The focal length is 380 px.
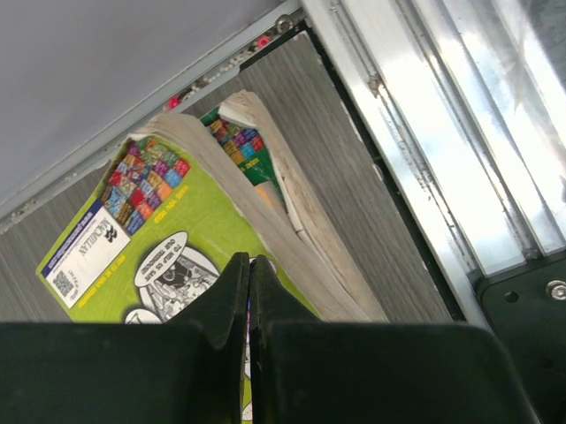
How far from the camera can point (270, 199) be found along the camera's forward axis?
19.8 centimetres

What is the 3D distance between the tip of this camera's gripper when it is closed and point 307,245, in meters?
0.053

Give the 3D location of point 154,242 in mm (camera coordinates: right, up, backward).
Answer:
(-62, -15, -179)

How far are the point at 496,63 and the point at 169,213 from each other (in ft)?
0.579

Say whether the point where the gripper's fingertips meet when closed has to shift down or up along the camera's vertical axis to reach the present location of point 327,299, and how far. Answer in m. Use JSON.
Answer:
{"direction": "down", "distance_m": 0.019}

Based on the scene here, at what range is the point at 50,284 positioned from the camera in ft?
0.682

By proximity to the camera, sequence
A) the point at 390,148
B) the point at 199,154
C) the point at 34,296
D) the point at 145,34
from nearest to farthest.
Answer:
1. the point at 199,154
2. the point at 145,34
3. the point at 390,148
4. the point at 34,296

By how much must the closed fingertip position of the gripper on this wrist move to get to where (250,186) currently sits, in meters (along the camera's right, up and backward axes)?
(-0.002, 0.032, -0.034)

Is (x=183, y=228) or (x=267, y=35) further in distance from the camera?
(x=267, y=35)

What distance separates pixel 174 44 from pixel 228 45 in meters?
0.034

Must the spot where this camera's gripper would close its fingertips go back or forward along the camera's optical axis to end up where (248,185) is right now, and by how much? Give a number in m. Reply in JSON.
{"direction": "forward", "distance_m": 0.033}

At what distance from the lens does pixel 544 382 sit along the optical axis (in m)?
0.213

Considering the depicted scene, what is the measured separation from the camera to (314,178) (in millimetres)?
230

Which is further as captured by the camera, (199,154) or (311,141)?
(311,141)

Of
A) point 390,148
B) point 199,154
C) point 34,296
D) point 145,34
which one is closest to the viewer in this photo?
point 199,154

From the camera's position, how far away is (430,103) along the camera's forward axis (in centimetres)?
20.8

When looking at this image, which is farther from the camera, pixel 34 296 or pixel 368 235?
pixel 34 296

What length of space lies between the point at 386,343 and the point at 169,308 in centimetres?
16.7

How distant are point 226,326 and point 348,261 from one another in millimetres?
150

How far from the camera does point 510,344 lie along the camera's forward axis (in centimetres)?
21.3

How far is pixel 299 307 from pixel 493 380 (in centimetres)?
6.2

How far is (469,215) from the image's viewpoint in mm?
214

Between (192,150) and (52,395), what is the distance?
5.60 inches

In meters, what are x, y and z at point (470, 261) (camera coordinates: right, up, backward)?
(0.104, -0.028, -0.220)

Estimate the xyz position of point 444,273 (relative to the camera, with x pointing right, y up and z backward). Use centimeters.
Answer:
(9.1, -3.5, -22.2)

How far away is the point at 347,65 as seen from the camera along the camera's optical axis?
214 mm

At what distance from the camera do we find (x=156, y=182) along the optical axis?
17.0 centimetres
